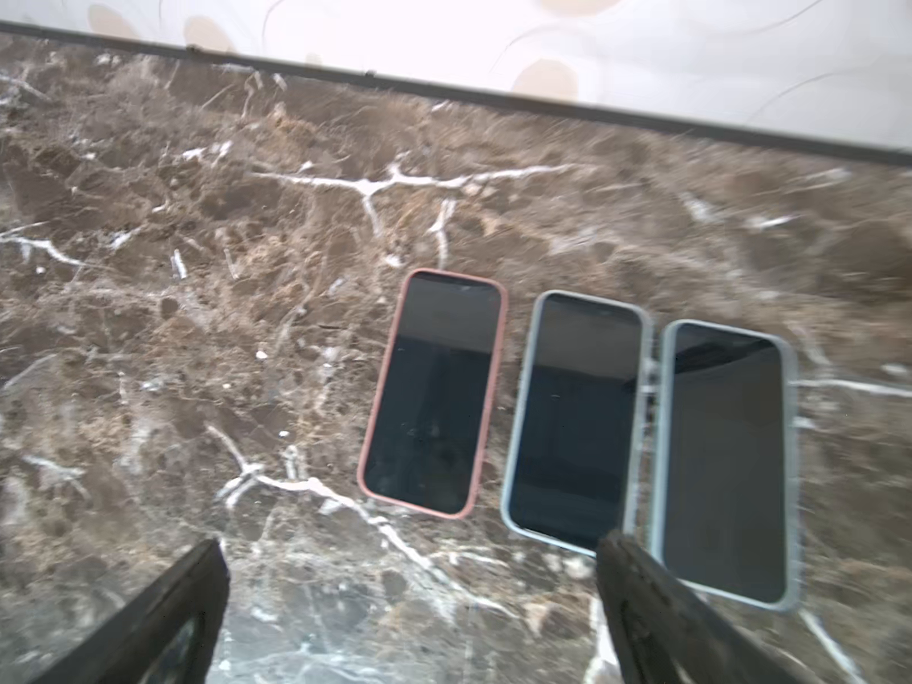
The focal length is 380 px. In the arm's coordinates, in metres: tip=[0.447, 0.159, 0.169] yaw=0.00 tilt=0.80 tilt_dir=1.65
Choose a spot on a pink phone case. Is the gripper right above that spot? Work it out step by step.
Pink phone case: pixel (495, 357)
Spot straight below the gripper: (428, 510)
Gap right in the image ≈ 0.048 m
Gap up in the image ≈ 0.092 m
Image right, in the arm's axes = (cos(yaw), sin(yaw)) = (cos(0.00), sin(0.00)) = (1.000, 0.000)
Image up, in the arm's axes = (-sin(yaw), cos(yaw)) = (0.000, 1.000)
Move = gap right × image right + gap up × image up = 0.048 × (1.000, 0.000) + 0.092 × (0.000, 1.000) = (0.048, 0.092) m
New position = tip + move = (0.447, 0.159) + (0.048, 0.092) = (0.495, 0.251) m
Distance to move = √(0.048² + 0.092²) = 0.104 m
Lined up (within 0.02 m)? 0.104 ≥ 0.02, so no
